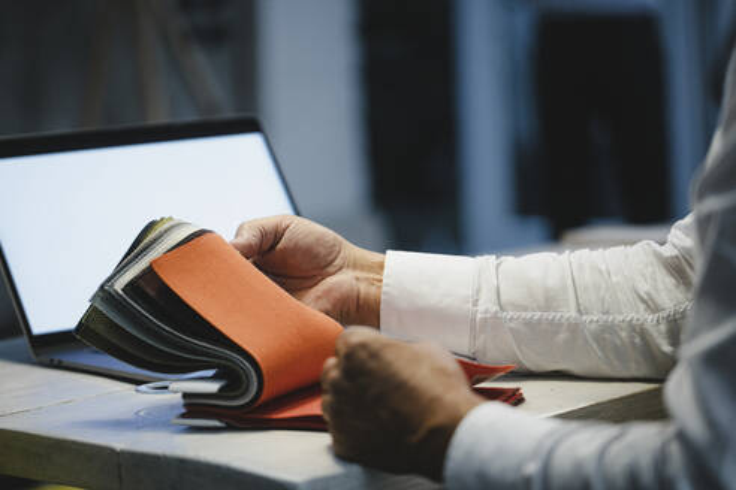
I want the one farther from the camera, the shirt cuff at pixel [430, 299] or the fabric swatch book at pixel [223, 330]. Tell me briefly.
It's the shirt cuff.

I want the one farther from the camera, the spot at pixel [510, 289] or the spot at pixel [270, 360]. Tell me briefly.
It's the spot at pixel [510, 289].

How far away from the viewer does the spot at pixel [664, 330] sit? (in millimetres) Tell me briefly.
It's roughly 1041 mm from the lens.

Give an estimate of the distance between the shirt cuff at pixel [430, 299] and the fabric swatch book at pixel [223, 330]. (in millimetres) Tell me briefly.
About 222 mm, straight-line.

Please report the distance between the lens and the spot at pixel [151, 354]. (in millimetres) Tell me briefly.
It's about 967 mm away.

